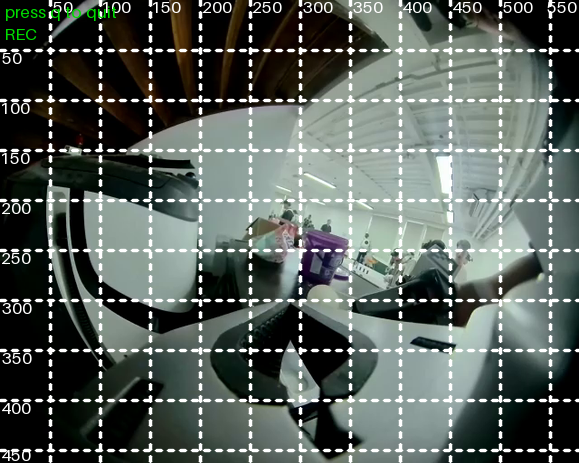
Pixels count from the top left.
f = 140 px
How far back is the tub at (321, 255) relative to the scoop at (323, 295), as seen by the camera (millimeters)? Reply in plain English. It's 261 mm deeper.
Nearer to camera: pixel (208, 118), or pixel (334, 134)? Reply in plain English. The nearer one is pixel (208, 118).
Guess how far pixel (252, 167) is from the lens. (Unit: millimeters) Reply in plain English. About 1450 mm from the camera.
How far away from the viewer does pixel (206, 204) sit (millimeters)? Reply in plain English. 1309 mm, roughly.
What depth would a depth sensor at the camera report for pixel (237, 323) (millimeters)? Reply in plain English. It's roughly 68 mm from the lens.
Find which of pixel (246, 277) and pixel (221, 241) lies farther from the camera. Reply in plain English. Pixel (221, 241) lies farther out.
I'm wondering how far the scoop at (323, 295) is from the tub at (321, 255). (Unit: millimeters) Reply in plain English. approx 269 mm
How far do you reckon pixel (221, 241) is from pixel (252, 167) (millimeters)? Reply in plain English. About 906 mm, straight-line.
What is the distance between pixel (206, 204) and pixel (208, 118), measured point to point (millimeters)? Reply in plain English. About 918 mm, straight-line.
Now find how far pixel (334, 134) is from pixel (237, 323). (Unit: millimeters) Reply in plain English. Around 2769 mm, point to point.
